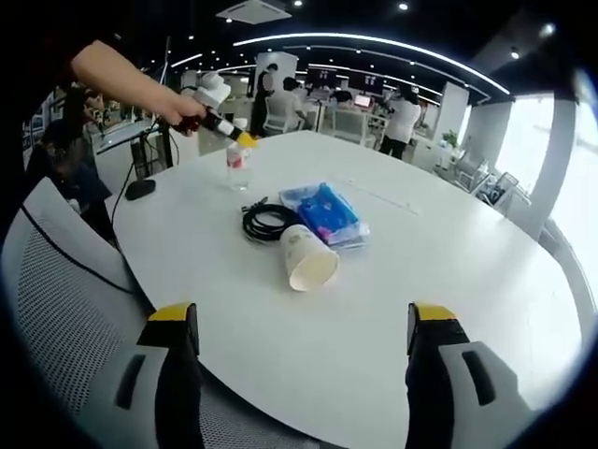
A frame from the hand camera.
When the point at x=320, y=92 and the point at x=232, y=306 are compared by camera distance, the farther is the point at x=320, y=92.
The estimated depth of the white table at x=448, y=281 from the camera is 30cm.
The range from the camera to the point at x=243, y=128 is 40cm.
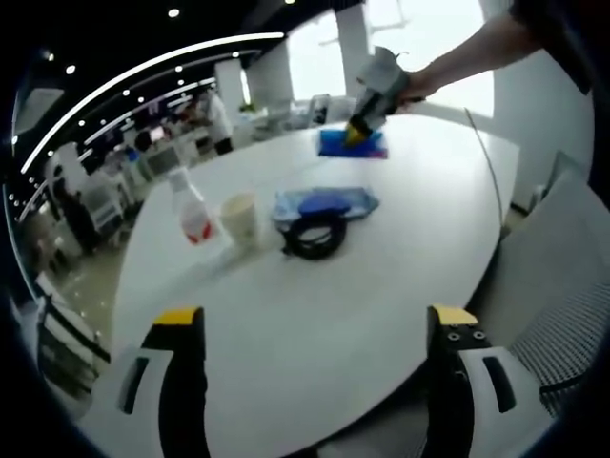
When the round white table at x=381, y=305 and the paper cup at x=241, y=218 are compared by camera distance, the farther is the paper cup.
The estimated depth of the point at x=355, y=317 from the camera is 23cm.
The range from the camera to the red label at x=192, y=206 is 25cm.
